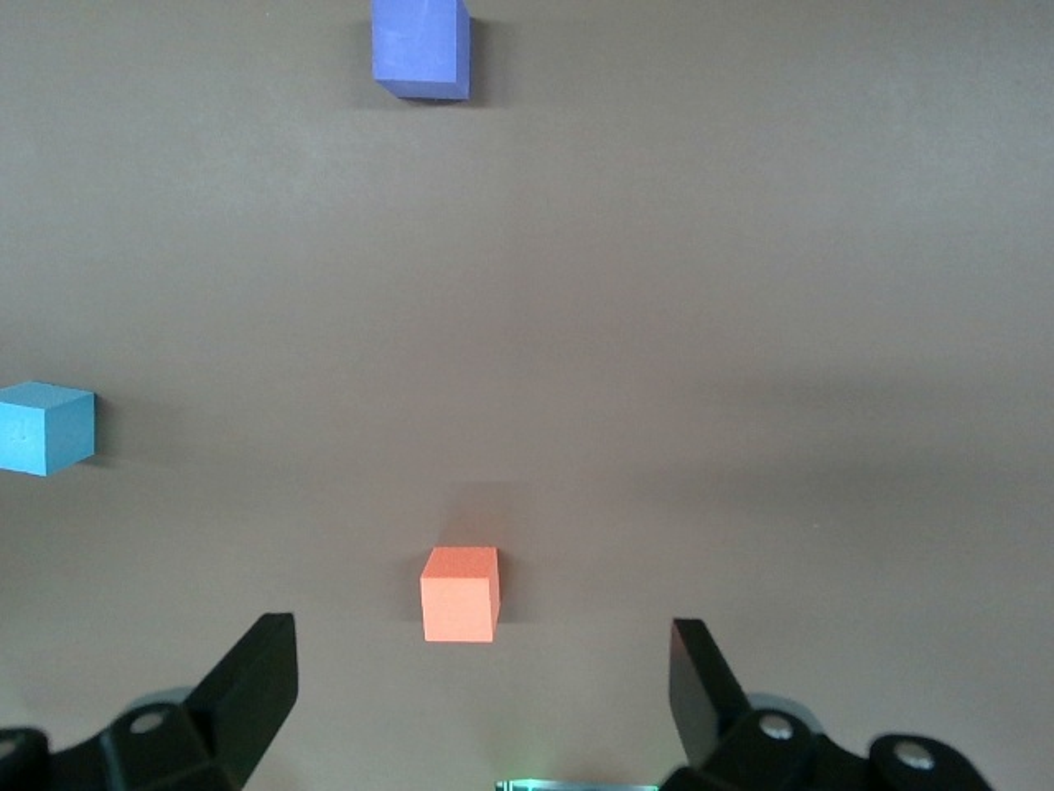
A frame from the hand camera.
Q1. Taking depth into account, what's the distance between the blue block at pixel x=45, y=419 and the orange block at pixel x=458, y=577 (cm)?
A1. Estimated: 37.2 centimetres.

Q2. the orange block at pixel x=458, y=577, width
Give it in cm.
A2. Something like 6.7 centimetres.

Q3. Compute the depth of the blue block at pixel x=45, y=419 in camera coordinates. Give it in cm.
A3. Depth: 52.9 centimetres.

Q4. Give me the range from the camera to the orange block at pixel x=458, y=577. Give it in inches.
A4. It's about 21.9 inches away.

